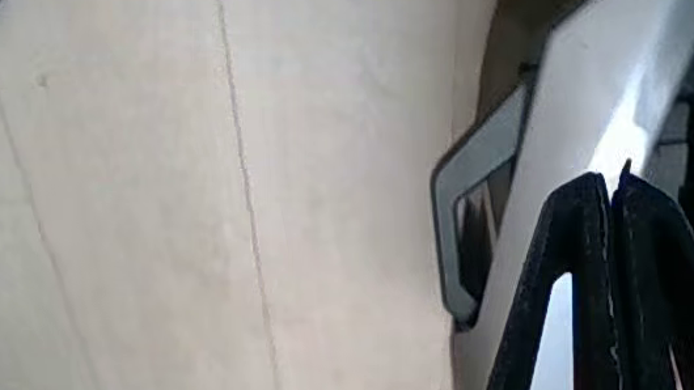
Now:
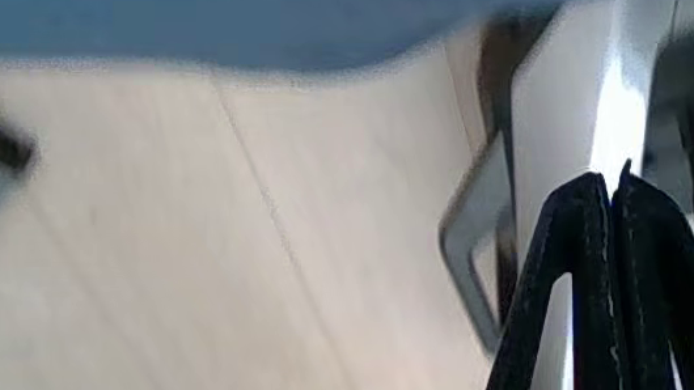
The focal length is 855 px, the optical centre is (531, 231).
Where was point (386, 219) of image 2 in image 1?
[351, 153]
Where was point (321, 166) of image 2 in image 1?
[299, 85]
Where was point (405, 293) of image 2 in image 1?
[349, 234]
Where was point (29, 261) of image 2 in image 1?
out of view
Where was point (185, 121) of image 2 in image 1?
[170, 4]
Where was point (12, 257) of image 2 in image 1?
out of view
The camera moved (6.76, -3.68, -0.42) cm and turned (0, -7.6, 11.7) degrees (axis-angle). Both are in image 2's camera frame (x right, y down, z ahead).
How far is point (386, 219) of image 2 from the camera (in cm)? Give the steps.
Same point in image 1: (351, 153)
Lens distortion: small
With the camera's turn undone = (351, 153) rotated by (0, 7.6, -11.7) degrees = (454, 181)
Shift in x = 454 − 386 = 68 px
Pixels from centre = 454 − 531 = -77 px
Depth = (focal length × move right − pixels from centre × move ahead) / shift = (855 × 6.76 − (-77) × (-0.42)) / 68 = (5779.8 − 32.34) / 68 = 5747.46 / 68 = 84.5 cm
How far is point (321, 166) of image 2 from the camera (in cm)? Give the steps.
Same point in image 1: (299, 85)
Lens distortion: small
With the camera's turn undone = (299, 85) rotated by (0, 7.6, -11.7) degrees = (393, 126)
Shift in x = 393 − 321 = 72 px
Pixels from centre = 393 − 531 = -138 px
Depth = (focal length × move right − pixels from centre × move ahead) / shift = (855 × 6.76 − (-138) × (-0.42)) / 72 = (5779.8 − 57.96) / 72 = 5721.84 / 72 = 79.5 cm
